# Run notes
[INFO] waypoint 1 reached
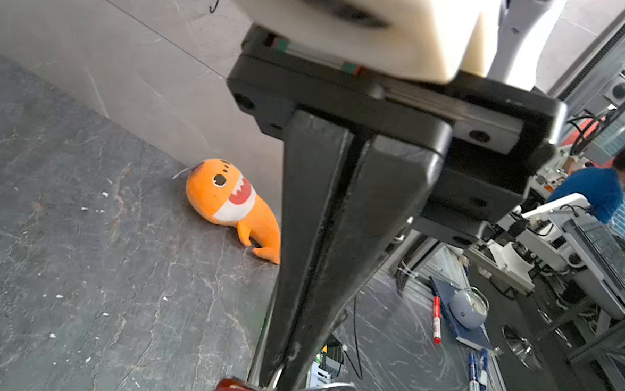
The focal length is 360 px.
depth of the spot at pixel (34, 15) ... 729 millimeters
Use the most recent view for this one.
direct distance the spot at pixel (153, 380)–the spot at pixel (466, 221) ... 438 millimeters
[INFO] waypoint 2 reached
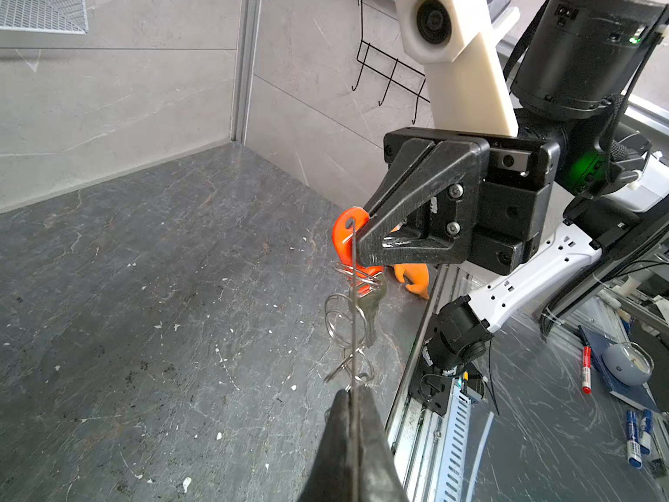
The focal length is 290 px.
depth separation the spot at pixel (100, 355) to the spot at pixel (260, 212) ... 297 millimeters
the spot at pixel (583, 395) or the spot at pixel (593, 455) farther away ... the spot at pixel (583, 395)
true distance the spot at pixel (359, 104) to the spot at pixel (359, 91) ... 28 millimeters
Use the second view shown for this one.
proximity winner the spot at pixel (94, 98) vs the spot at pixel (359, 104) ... the spot at pixel (94, 98)
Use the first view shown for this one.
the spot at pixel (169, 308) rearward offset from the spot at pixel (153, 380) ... 80 millimeters
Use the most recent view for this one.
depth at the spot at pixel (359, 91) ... 723 millimeters
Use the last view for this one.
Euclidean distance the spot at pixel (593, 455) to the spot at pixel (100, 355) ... 840 millimeters
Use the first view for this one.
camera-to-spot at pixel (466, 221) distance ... 137 millimeters
